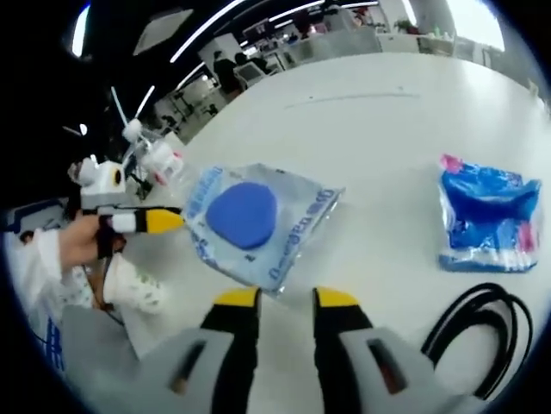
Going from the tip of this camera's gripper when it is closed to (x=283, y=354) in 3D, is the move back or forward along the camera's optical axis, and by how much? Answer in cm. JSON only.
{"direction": "back", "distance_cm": 2.6}

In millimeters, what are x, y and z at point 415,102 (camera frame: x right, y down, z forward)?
(219, -178, 199)

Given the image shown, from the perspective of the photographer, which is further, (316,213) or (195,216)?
(195,216)

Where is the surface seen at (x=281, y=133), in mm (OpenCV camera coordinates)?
(-4, -132, 294)

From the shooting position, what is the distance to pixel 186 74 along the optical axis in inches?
143.68

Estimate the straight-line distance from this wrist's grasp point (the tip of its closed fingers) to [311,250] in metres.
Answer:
0.031

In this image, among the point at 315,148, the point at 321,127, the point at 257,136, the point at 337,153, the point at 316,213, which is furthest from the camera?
the point at 257,136

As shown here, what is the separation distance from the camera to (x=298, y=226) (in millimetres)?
142

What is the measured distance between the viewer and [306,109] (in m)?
0.317

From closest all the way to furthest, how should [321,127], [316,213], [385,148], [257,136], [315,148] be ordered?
1. [316,213]
2. [385,148]
3. [315,148]
4. [321,127]
5. [257,136]

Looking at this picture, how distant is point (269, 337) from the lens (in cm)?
11.4

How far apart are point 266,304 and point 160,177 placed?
0.232 metres

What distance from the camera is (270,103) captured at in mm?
446

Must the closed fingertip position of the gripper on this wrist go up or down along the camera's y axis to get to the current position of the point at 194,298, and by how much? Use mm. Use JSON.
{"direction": "down", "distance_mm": 44}

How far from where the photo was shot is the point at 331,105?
0.286 m

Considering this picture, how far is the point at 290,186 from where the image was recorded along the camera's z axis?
0.183 metres

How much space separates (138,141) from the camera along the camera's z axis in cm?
18.8

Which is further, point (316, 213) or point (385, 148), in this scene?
point (385, 148)

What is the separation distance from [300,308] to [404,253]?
88 mm

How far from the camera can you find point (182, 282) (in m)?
0.188

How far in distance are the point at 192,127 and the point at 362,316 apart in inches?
213.46

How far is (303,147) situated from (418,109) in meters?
0.201

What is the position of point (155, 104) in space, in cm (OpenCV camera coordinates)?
(-385.5, -314.2, 370.4)

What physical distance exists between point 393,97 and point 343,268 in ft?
0.989

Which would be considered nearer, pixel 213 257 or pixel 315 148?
pixel 213 257

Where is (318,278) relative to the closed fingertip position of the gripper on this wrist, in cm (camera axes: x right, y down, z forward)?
(1.6, -0.3, 0.1)
